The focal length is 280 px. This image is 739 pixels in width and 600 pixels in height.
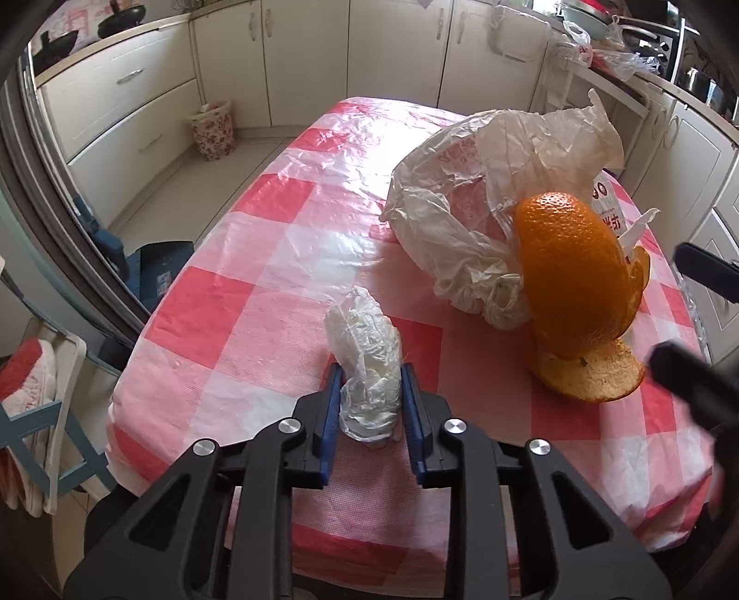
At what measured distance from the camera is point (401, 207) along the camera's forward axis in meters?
0.140

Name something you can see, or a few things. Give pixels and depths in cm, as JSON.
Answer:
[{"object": "table", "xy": [258, 295], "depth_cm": 15.6}, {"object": "white paper wad", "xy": [367, 364], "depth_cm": 10.8}]

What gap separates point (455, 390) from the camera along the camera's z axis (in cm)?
13.1

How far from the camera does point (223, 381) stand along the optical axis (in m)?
0.124

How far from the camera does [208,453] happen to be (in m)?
0.061

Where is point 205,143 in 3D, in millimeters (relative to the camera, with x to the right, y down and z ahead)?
(-742, -720, 1002)

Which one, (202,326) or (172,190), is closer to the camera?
(202,326)

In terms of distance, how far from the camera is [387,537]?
0.089m

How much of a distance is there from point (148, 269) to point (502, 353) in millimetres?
941

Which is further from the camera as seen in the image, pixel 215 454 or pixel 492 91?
pixel 492 91

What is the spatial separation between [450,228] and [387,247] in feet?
0.221

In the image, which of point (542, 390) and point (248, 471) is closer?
point (248, 471)

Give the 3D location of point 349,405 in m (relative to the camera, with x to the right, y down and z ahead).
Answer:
(-0.007, 0.040, 0.104)

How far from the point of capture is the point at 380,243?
18.6 cm

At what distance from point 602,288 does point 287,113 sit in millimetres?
1374

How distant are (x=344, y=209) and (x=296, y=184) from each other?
55 mm

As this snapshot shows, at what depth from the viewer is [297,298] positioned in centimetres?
15.7

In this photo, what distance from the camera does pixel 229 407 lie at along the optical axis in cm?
11.7
